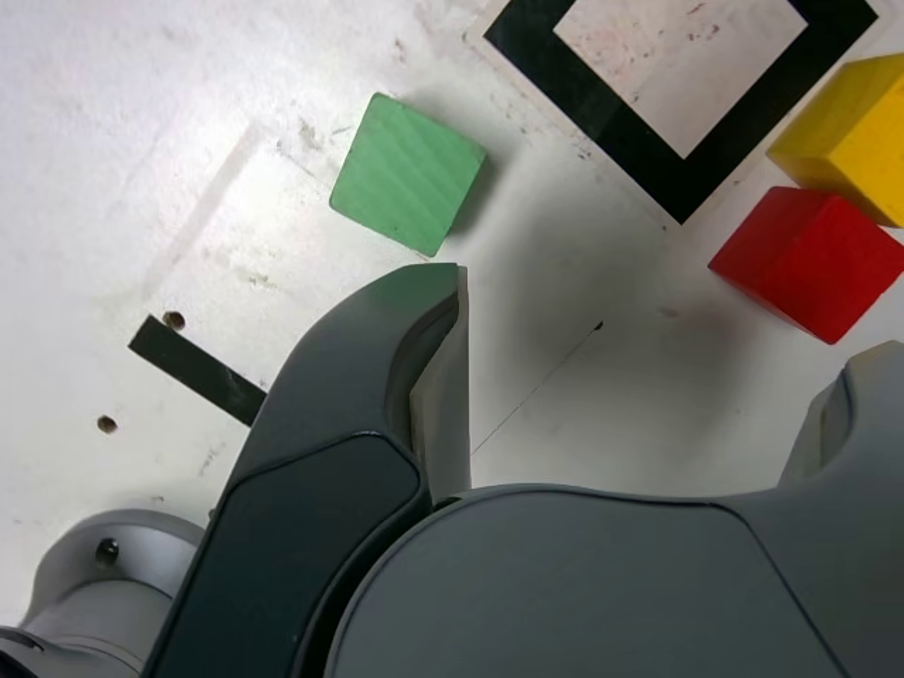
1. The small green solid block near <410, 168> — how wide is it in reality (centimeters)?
~3.9 centimeters
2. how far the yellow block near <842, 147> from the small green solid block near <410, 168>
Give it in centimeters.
~13.9 centimeters
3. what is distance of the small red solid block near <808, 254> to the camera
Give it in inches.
~7.4 inches
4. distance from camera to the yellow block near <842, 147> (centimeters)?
~17.5 centimeters
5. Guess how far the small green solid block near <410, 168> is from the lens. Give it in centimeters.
~17.7 centimeters
